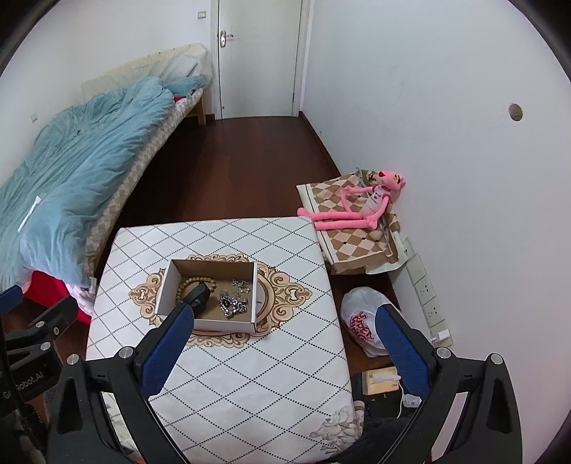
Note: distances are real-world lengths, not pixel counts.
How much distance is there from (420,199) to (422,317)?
0.436 metres

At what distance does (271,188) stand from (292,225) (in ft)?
2.904

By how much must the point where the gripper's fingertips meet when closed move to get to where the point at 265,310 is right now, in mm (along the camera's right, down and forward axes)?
(-38, 100, 303)

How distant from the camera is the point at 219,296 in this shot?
44.1cm

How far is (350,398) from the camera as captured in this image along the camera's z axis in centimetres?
32.5

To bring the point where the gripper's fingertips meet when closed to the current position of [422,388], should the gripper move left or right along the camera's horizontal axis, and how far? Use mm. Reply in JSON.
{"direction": "right", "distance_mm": 52}

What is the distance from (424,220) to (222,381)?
0.770m

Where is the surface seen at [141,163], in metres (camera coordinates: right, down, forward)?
(-0.652, -0.363, 0.807)

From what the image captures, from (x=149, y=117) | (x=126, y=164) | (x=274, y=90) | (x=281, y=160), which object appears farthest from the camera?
(x=274, y=90)

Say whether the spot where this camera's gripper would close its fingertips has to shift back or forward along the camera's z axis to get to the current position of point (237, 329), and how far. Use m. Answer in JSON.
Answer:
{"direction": "forward", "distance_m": 0.245}

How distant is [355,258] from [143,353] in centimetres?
80.8

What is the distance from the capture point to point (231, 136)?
73.24 inches

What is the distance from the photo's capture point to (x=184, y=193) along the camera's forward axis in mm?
1327

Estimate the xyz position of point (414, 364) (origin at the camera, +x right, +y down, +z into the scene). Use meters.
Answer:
(0.053, 0.049, 0.068)

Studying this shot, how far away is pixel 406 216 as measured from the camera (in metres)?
0.767

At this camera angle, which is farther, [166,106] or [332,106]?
[332,106]

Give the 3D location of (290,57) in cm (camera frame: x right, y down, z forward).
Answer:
(7.0, -189.3, 165.7)

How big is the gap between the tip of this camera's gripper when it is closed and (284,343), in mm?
306

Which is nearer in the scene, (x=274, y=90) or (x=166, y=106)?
(x=166, y=106)

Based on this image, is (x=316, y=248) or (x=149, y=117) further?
(x=149, y=117)

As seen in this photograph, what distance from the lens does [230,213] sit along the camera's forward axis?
48.75 inches

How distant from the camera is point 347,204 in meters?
0.958

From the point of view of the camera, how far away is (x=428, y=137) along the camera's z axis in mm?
565

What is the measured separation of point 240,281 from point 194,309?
0.119 m

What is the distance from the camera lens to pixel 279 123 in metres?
2.127

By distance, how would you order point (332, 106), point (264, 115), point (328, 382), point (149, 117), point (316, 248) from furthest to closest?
point (264, 115) → point (332, 106) → point (149, 117) → point (316, 248) → point (328, 382)

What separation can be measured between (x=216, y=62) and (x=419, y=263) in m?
2.399
